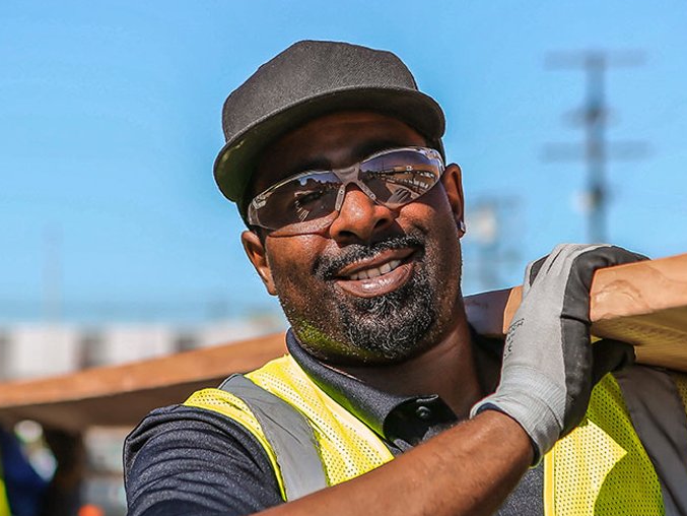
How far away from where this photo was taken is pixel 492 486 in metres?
1.81

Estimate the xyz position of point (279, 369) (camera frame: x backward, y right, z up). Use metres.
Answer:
(-2.39, -0.10, -0.18)

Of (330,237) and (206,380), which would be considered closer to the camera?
(330,237)

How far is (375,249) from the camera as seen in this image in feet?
7.69

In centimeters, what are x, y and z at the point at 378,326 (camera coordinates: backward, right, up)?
(-231, 5, -10)

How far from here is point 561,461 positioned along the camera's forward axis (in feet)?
7.25

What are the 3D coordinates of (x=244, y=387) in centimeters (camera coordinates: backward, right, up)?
(-227, -15, -19)

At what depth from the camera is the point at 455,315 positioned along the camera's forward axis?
2421mm

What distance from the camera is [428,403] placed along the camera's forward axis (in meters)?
2.32

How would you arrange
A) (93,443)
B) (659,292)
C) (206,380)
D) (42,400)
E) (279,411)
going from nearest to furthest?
1. (659,292)
2. (279,411)
3. (206,380)
4. (42,400)
5. (93,443)

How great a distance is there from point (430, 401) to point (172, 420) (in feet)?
1.40

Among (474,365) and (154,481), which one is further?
(474,365)

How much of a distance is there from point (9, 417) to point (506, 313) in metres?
2.82

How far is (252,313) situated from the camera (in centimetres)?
6381

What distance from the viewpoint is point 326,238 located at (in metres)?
2.36

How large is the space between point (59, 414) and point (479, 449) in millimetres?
2752

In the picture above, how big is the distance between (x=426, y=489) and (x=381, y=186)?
72 centimetres

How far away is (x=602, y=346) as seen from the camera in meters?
2.07

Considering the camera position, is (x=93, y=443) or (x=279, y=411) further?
(x=93, y=443)

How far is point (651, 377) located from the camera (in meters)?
2.34

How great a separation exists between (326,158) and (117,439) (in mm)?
13147

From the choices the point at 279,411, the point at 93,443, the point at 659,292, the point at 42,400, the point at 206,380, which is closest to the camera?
the point at 659,292

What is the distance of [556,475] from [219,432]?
50cm
